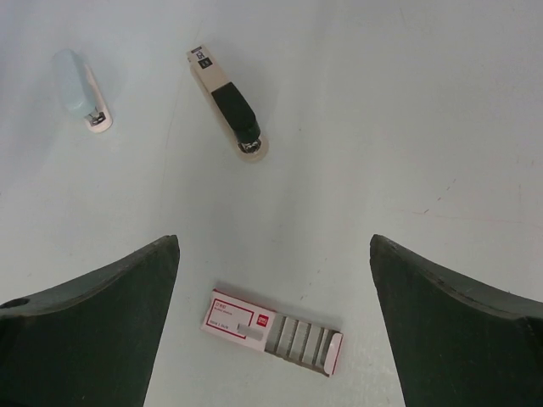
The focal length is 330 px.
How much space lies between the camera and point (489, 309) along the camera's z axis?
0.226ft

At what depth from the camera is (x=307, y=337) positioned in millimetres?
317

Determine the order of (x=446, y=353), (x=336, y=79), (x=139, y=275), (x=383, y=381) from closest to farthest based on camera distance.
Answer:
(x=446, y=353) < (x=139, y=275) < (x=383, y=381) < (x=336, y=79)

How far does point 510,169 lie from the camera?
0.343 metres

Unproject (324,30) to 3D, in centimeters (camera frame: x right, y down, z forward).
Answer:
(6.1, -21.9, 41.1)

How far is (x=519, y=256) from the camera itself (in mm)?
320

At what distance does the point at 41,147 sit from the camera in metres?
0.410

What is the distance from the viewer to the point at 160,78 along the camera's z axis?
1.372 ft

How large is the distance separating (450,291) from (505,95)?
38.1cm

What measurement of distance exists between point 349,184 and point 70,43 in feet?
1.384

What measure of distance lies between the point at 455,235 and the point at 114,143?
396 millimetres

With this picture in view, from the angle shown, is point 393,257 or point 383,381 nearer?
point 393,257

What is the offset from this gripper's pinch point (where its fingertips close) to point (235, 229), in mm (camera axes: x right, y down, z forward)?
(-41, 8, 205)

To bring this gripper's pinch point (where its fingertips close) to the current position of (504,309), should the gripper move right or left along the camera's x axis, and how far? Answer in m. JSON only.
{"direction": "right", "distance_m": 0.050}

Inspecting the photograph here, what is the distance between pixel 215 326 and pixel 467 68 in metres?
0.398

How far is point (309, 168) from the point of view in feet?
1.197

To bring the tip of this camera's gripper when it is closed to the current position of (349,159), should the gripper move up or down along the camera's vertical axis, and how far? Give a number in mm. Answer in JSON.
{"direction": "up", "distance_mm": 67}

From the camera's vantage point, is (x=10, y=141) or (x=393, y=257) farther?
(x=10, y=141)

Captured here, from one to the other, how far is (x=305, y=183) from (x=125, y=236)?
20.8 centimetres

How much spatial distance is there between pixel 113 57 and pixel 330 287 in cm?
40.2

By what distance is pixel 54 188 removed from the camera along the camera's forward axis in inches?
15.43

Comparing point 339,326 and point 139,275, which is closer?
point 139,275

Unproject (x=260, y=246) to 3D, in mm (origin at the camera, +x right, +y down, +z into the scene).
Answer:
(-16, 42, 347)

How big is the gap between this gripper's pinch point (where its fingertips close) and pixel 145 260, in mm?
57

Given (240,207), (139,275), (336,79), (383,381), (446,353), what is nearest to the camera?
(446,353)

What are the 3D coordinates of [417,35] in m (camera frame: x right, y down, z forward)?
(0.171, -0.207, 0.397)

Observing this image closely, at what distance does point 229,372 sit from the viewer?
1.036 ft
